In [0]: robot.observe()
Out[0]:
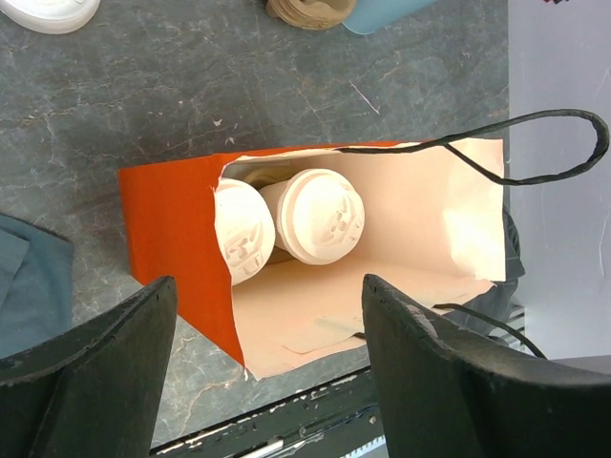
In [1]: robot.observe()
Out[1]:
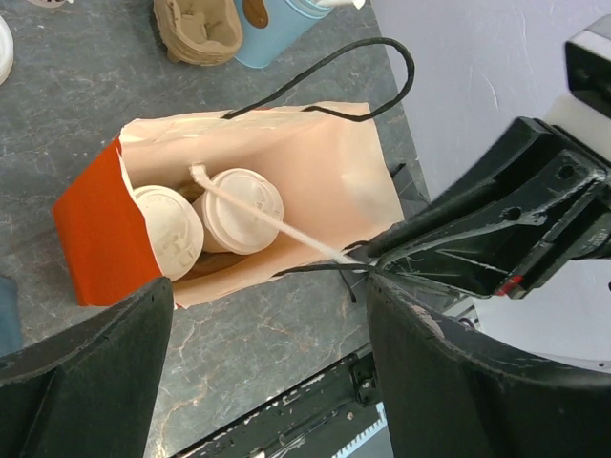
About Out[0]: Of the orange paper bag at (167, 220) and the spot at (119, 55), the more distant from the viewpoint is the spot at (119, 55).
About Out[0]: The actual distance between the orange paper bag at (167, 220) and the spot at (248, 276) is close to 9 centimetres.
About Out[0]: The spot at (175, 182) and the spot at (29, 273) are 20 centimetres apart.
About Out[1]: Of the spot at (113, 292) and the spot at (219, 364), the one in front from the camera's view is the spot at (113, 292).
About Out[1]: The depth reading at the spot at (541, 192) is 23 centimetres.
